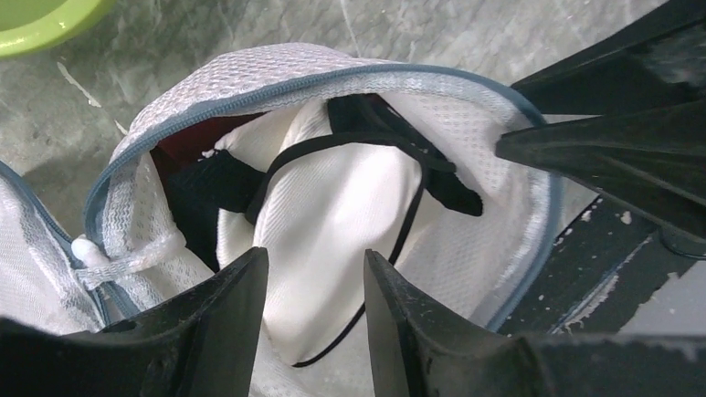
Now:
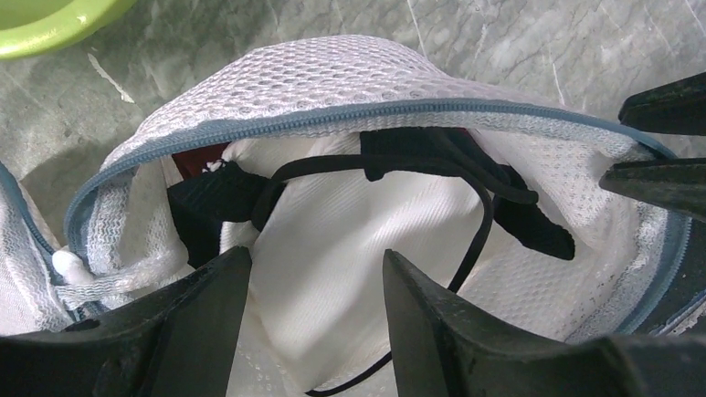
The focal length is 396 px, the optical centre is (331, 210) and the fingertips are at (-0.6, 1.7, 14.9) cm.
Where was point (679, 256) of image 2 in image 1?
[560, 207]
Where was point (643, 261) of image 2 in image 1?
[537, 215]
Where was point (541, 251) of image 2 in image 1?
[459, 211]
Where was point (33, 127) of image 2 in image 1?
[1, 129]
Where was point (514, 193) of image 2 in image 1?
[438, 163]
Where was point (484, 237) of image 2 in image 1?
[418, 202]
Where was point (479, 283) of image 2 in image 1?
[421, 249]
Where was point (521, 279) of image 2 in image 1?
[453, 241]
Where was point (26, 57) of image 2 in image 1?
[4, 60]
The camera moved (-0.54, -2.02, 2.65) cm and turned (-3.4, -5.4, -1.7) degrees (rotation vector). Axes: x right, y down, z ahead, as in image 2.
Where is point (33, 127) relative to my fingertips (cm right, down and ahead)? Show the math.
In image 1: (1, 129)
Lens distortion: small
Without the rotation = (1, 129) rotated by (3.4, 5.4, 1.7) degrees = (58, 102)
Disparity in x = 58 - 33 = 25 px
Pixels from centre = 58 - 331 = -273 px
Depth = (focal length * move right - pixels from centre * move ahead) / disparity = (396 * (-0.54) - (-273) * 2.65) / 25 = (-213.84 - (-723.45)) / 25 = 509.61 / 25 = 20.4 cm
Right of the camera ~ -15.6 cm
Down from the camera ~ -4.4 cm
From the fingertips = (right, down, depth) - fingertips = (-15.6, -4.4, 20.4) - (-0.6, 1.7, 14.9) = (-15.0, -6.1, 5.5) cm
Would the fingertips close on that exact spot? no
